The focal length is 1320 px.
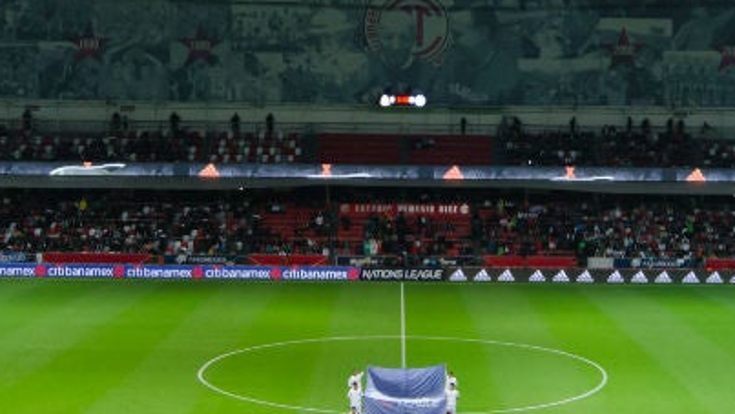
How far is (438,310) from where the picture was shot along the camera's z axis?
4644 centimetres

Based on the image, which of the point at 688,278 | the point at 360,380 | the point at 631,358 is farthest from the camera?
the point at 688,278

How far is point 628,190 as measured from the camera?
61184 millimetres

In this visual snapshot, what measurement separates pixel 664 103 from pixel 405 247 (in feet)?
51.0

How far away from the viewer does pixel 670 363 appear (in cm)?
3629

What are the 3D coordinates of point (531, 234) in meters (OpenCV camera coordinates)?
(7.52, 1.25, 59.91)

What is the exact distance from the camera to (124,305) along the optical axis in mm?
47575

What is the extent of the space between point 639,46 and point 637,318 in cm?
2280

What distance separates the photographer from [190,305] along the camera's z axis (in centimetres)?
4766

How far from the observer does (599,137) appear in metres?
63.4

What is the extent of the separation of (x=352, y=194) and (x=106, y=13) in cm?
1472

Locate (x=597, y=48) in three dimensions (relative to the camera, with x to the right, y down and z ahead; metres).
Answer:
(11.27, -7.77, 64.17)

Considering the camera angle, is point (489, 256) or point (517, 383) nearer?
point (517, 383)

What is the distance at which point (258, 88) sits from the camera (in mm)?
64367

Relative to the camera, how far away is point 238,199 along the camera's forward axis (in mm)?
63368

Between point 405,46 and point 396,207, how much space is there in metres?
7.98

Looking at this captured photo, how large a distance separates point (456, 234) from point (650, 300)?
12.6 m

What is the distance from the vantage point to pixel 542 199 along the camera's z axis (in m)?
62.9

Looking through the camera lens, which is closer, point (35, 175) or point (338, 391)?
point (338, 391)

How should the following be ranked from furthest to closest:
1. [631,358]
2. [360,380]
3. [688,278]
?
[688,278], [631,358], [360,380]

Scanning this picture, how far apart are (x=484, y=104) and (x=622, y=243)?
10.6 metres

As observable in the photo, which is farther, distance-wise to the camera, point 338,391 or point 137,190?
point 137,190

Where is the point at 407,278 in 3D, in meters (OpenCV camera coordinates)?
(1.72, 3.02, 55.74)
